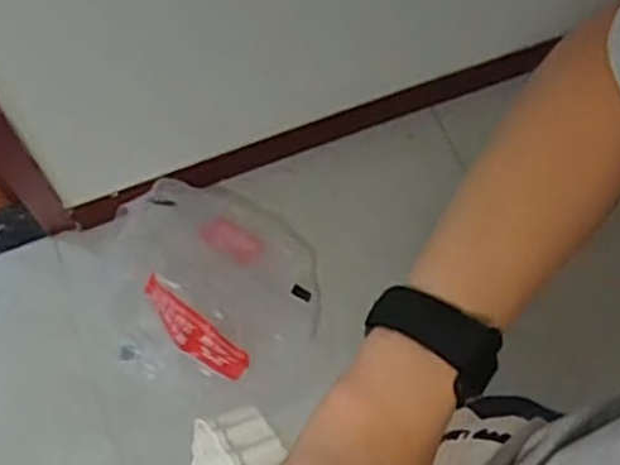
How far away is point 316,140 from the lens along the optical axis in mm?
1607

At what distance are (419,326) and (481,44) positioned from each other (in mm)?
1227

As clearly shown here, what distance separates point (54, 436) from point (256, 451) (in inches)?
43.16

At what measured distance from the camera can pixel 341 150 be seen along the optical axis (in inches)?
62.28

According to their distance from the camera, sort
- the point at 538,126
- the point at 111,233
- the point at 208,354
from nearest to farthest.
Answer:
the point at 538,126 → the point at 208,354 → the point at 111,233

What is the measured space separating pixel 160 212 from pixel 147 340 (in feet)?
0.79

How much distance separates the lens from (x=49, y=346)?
4.834 feet

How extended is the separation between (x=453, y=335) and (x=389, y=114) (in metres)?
1.33

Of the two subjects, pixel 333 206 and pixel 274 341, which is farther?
pixel 333 206

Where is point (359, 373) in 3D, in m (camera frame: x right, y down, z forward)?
(0.022, 0.063, 0.365)

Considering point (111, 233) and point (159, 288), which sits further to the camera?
point (111, 233)

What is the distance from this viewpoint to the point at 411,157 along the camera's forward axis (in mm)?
1565

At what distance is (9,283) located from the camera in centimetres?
149.4

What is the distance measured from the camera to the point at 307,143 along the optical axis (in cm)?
159.6

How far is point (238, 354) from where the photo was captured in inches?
54.22

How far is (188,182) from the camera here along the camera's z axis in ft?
5.03

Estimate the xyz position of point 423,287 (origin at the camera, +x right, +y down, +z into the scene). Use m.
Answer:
(0.052, 0.025, 0.375)

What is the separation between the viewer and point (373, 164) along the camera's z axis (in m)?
1.58

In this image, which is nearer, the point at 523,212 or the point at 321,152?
the point at 523,212

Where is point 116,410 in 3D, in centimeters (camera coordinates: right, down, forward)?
(-34.0, 31.2, 143.6)

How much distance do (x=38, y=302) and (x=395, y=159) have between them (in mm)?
720

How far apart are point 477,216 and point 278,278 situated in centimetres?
114.2

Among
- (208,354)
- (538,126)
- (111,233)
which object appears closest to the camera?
(538,126)
